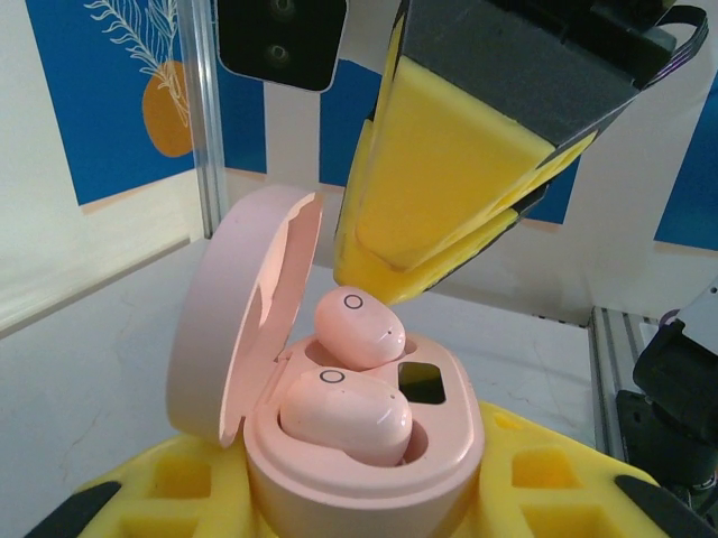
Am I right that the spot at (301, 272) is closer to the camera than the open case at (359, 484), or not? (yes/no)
No.

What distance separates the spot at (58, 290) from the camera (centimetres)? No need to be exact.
~64 centimetres.

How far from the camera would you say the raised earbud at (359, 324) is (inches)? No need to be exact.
~4 inches.

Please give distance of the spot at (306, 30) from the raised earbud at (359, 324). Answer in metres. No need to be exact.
~0.11 metres.

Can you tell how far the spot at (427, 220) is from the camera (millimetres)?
~89 millimetres.

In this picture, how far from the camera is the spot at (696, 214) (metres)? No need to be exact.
~0.60 metres.

